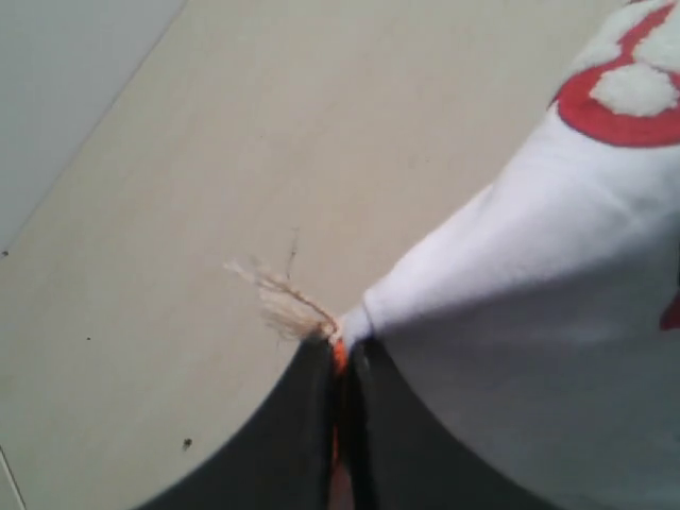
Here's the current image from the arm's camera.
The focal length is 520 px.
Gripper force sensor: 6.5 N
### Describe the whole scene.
White material with red markings fills much of the right side, reaching down to a dark gripper at the bottom. A frayed, pale tuft of strands and a bit of orange show near the gripper's tips. Behind them is a plain beige surface with a few small dark specks.

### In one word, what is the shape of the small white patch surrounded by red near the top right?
Round

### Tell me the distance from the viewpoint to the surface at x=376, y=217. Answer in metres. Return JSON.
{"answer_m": 0.430}

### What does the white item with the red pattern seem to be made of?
Soft cloth or fabric

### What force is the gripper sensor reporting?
The gripper force sensor reports 6.5 N.

